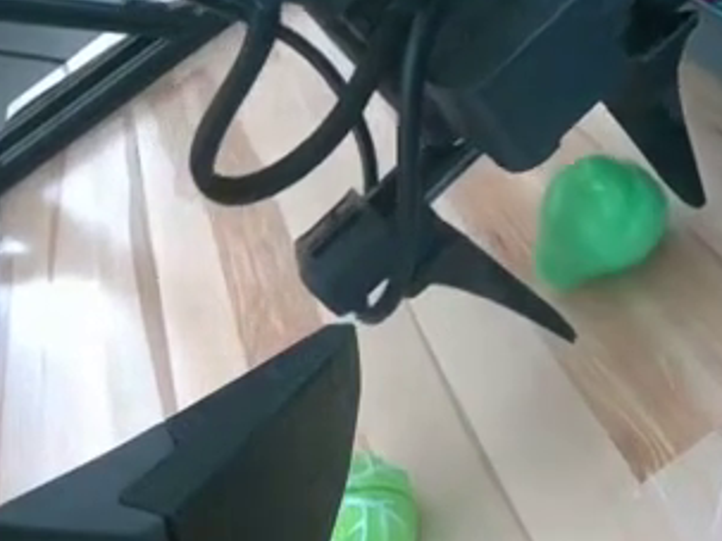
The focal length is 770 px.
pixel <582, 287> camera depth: 32.2 centimeters.
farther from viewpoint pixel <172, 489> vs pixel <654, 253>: Pixel <654, 253>.
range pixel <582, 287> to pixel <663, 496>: 9.7 centimeters.
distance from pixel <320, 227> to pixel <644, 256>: 13.5 centimeters.
